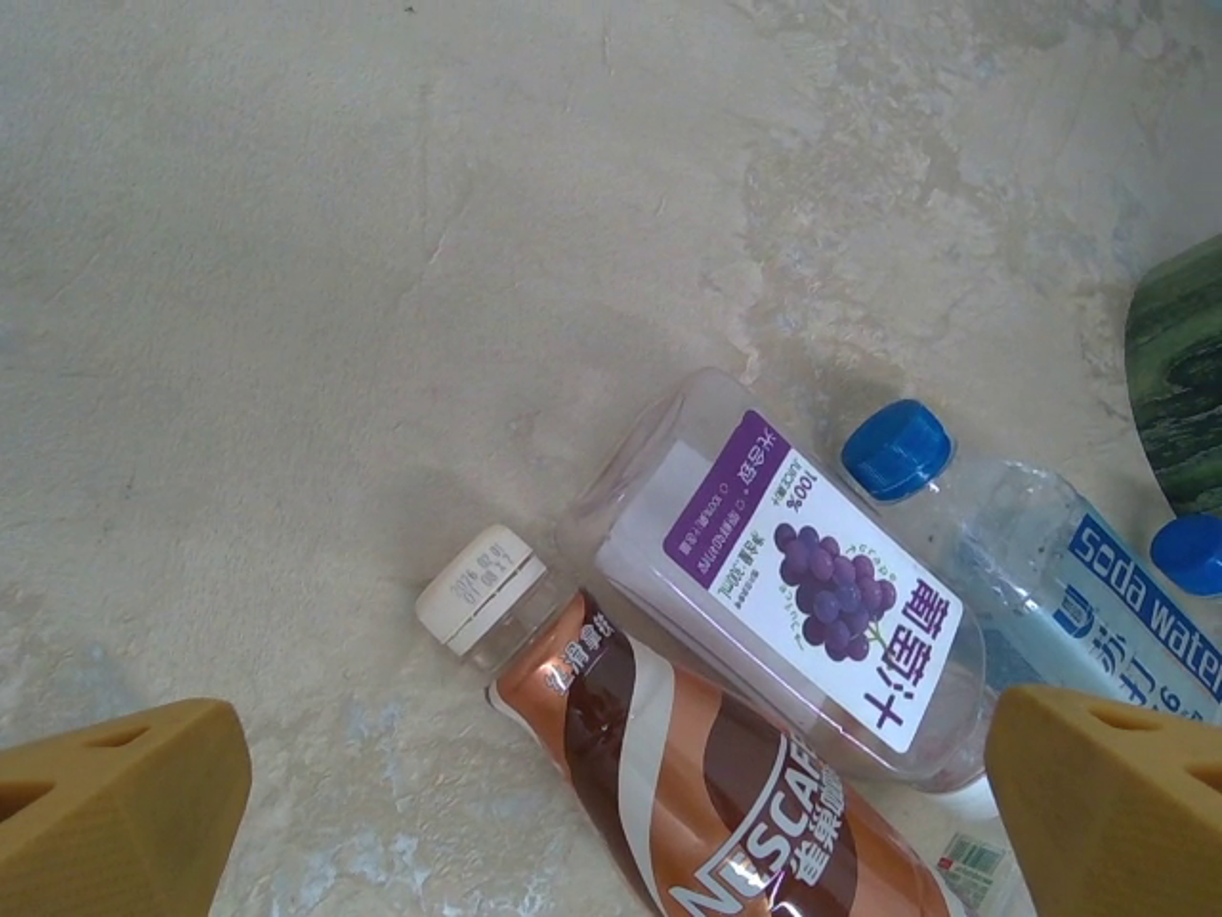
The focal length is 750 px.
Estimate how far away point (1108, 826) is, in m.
0.071
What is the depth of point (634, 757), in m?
0.171
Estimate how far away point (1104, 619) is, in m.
0.230
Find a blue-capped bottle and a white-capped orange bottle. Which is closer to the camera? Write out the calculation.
Blue-capped bottle: at (1075, 616), depth ≈ 22.6 cm
White-capped orange bottle: at (718, 812), depth ≈ 16.6 cm
Comparison: 16.6 < 22.6
Closer to the camera: white-capped orange bottle
